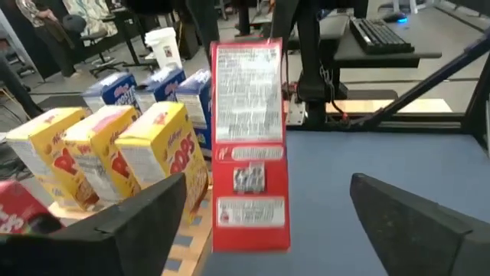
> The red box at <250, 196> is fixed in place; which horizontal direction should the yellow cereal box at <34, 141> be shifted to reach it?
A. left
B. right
B.
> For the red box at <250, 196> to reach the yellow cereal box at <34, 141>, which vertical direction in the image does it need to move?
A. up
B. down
A.
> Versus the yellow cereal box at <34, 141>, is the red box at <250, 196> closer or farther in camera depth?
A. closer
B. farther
A.
